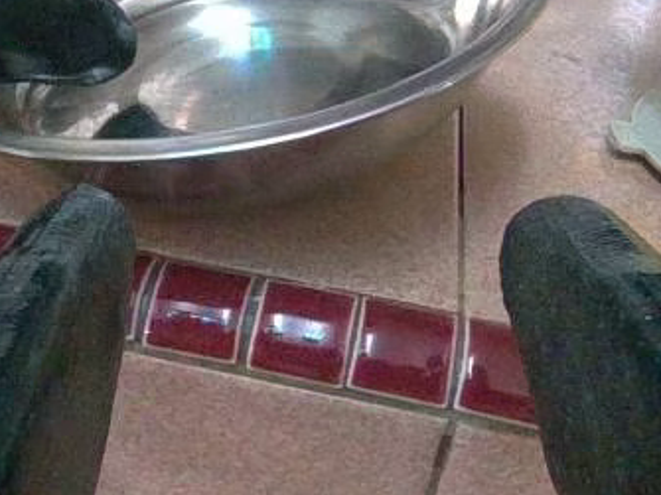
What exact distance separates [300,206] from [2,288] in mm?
106

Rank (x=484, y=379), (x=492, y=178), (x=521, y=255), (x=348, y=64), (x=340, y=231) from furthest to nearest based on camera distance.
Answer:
(x=348, y=64), (x=492, y=178), (x=340, y=231), (x=484, y=379), (x=521, y=255)

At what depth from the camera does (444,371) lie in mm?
148

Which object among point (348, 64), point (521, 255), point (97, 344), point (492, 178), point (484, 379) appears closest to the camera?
point (97, 344)

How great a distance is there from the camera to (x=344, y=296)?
0.506ft

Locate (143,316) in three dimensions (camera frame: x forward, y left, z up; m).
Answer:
(0.151, 0.036, -0.013)

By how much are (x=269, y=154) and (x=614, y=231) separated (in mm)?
62

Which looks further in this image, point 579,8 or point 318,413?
point 579,8

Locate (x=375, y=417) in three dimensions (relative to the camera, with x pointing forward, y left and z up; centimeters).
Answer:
(15.2, -0.8, -3.1)

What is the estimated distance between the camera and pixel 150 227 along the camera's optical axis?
6.31 inches

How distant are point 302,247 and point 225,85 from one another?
2.95 inches

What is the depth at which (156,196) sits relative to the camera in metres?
0.15

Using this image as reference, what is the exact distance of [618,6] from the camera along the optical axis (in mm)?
311

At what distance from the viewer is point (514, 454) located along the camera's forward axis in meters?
0.15

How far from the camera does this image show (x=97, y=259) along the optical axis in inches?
3.36

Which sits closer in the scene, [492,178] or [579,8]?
[492,178]

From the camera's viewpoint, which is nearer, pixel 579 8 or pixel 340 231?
pixel 340 231

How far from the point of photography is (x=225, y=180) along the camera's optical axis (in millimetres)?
141

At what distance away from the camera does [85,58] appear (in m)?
0.19

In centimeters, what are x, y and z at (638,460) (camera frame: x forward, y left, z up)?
(7.1, -2.6, -1.8)

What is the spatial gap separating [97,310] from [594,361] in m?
0.05

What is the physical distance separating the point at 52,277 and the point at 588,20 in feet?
0.88
